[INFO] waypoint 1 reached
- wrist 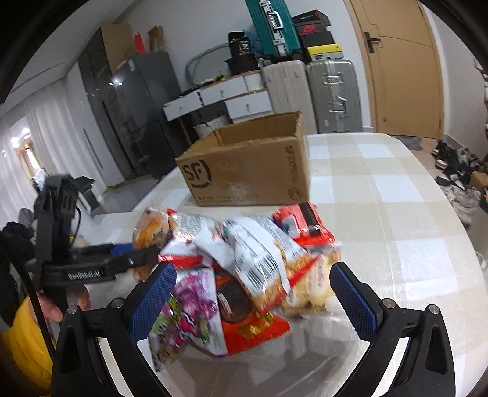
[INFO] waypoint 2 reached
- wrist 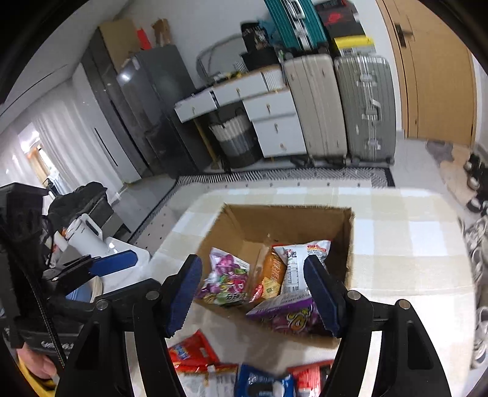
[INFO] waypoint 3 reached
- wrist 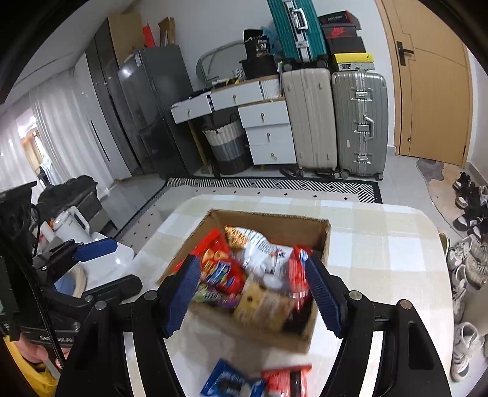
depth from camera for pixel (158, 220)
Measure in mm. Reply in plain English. 1465 millimeters or so.
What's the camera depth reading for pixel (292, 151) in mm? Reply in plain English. 1352 millimeters, roughly.
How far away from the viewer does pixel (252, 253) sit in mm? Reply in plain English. Approximately 238 millimeters.
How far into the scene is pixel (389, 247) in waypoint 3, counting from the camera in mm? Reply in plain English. Pixel (389, 247) in waypoint 3 sits about 280 millimeters away.
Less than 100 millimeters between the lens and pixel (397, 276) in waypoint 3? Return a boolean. false
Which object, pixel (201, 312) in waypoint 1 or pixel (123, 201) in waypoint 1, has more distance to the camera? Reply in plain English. Pixel (123, 201) in waypoint 1, I'd say.
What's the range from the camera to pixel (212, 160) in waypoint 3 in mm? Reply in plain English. About 1799 millimeters from the camera.
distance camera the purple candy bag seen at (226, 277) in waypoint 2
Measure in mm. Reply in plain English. The camera is 265 millimeters from the purple candy bag seen at (226, 277) in waypoint 2.
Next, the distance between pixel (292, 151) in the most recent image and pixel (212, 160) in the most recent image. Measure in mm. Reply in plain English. I get 832 millimeters.
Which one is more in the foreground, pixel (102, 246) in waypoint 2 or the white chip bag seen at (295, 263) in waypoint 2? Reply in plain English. The nearer one is the white chip bag seen at (295, 263) in waypoint 2.
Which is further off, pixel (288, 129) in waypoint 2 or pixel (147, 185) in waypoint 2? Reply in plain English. Probably pixel (147, 185) in waypoint 2.
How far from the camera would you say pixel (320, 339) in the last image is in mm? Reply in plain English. About 205 millimeters.
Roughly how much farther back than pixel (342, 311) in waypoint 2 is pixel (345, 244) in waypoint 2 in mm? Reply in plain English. Just about 179 millimeters.
